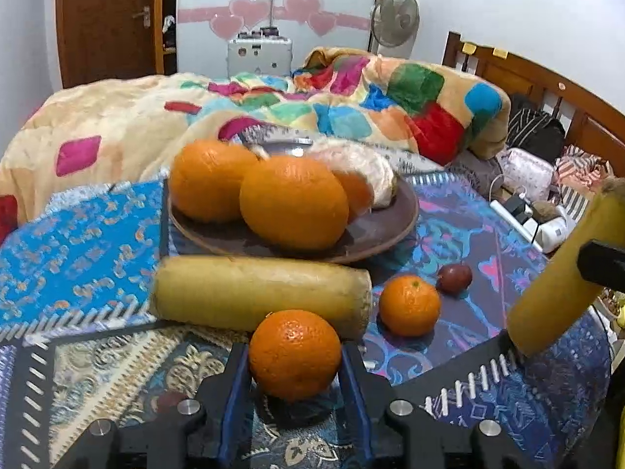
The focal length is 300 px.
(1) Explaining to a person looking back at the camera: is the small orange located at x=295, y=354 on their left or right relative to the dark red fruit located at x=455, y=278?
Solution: right
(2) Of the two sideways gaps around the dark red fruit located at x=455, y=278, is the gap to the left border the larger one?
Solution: yes
